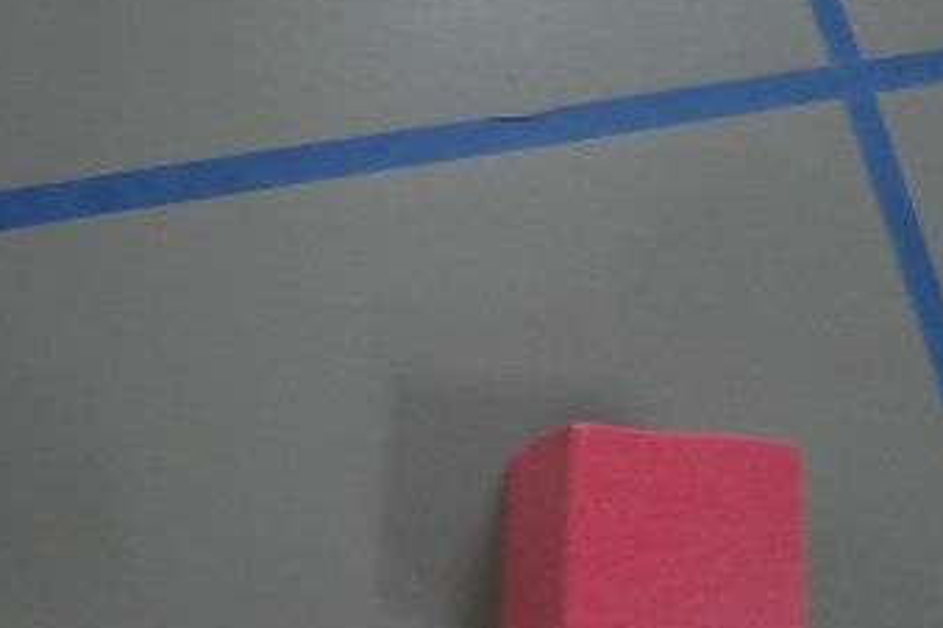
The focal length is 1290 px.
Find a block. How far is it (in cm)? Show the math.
Location: (657, 576)
Opposite edges: (504, 551), (804, 567)
Apparent span = √((804 - 504)² + (567 - 551)²) = 300 px
Real span ≈ 6.7 cm
Depth = focal length · real span / apparent span = 1290 · 6.7 / 300 = 28.8 cm
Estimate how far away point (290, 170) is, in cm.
32.7
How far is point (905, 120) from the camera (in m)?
0.36
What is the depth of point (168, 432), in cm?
30.2
